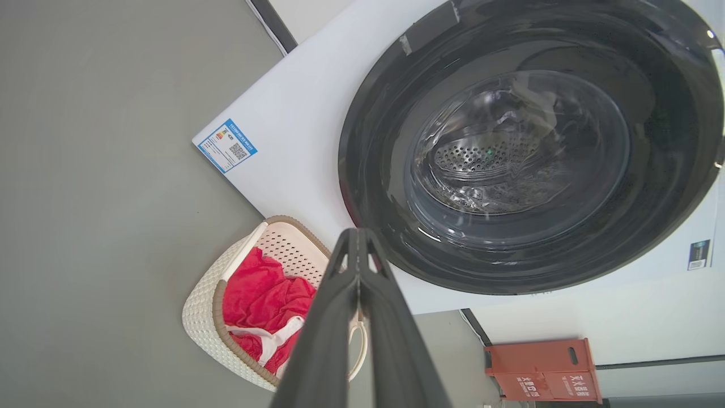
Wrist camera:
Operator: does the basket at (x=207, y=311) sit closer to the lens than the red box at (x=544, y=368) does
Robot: yes
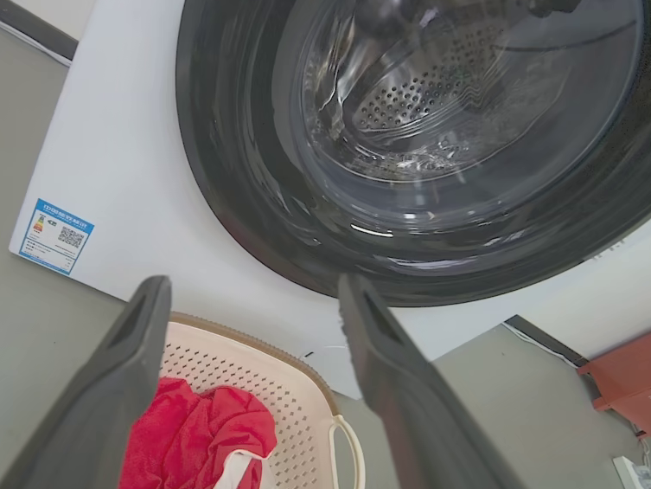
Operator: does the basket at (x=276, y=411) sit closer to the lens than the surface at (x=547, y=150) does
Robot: no
